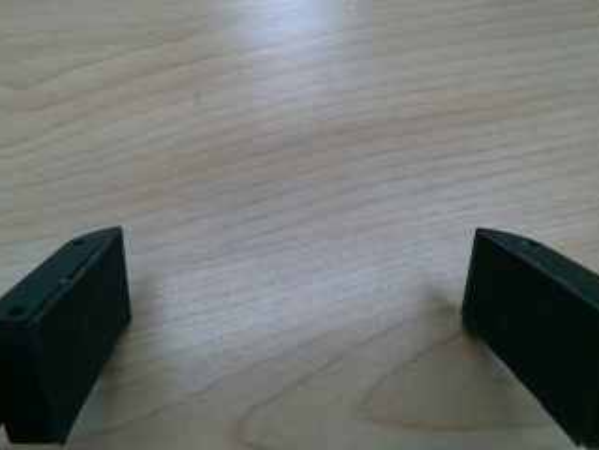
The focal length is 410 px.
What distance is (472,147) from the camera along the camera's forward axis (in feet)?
0.431

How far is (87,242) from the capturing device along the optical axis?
77 mm

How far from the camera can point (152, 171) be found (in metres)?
0.117

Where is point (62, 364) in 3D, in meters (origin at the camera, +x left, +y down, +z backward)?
(0.038, 0.022, -0.061)

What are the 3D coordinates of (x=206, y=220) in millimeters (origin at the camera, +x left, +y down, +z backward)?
(26, -1, -112)

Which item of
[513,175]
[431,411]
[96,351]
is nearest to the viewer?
[96,351]

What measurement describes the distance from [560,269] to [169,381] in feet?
0.269

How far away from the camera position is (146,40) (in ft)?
0.471

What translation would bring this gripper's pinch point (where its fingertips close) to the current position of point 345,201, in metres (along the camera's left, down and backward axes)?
(-0.014, -0.014, -0.004)

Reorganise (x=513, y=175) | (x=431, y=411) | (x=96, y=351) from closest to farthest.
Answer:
(x=96, y=351) → (x=431, y=411) → (x=513, y=175)

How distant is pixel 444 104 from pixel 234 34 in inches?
3.08

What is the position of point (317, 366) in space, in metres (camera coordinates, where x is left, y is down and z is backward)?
(-0.004, 0.033, -0.096)

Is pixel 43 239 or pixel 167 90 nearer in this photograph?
pixel 43 239

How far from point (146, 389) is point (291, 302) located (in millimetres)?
40

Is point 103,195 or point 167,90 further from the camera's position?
point 167,90

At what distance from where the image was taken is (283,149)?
12.5cm

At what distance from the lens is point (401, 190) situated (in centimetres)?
12.2

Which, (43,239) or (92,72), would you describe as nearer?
(43,239)

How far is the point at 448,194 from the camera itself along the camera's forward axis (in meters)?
0.123

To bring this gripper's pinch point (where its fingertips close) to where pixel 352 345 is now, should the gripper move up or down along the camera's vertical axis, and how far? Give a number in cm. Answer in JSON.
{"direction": "down", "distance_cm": 2.2}

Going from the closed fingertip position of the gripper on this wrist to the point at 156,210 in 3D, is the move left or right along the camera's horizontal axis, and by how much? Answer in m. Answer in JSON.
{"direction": "left", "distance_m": 0.039}

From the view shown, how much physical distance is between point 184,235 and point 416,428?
73mm

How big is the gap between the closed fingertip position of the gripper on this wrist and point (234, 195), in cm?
2.4

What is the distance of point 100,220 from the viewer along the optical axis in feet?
0.357

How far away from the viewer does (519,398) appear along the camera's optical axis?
0.320ft

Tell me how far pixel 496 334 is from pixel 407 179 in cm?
5.3

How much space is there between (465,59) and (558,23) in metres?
0.045
